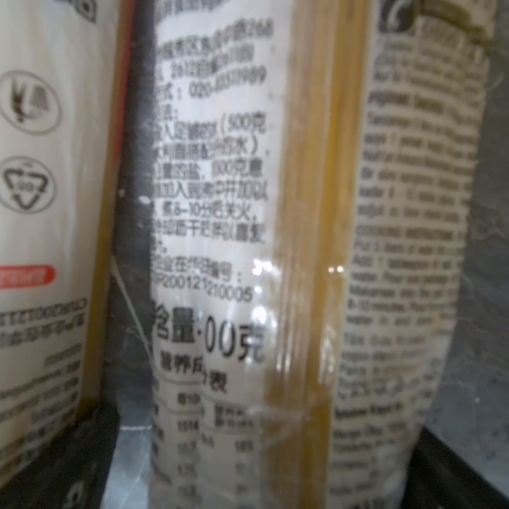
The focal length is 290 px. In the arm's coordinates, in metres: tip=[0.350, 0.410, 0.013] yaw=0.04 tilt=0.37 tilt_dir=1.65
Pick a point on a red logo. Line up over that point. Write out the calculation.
Red logo: at (8, 276)
Spot straight below the gripper: (248, 417)
Offset right in the picture ≈ -0.050 m
Offset up in the picture ≈ 0.049 m
Picture right, in the arm's axes = (cos(yaw), sin(yaw)) = (cos(0.04), sin(0.04)) = (0.999, 0.040)
Picture up, in the arm's axes = (-sin(yaw), cos(yaw)) = (-0.040, 0.999)
Move = offset right × picture right + offset up × picture up = -0.050 × (0.999, 0.040) + 0.049 × (-0.040, 0.999) = (-0.052, 0.047) m
New position = tip + move = (0.350, 0.410) + (-0.052, 0.047) = (0.298, 0.457) m
Distance to move = √((-0.052)² + 0.047²) = 0.070 m
Lined up to begin with (within 0.02 m)? 0.070 ≥ 0.02, so no
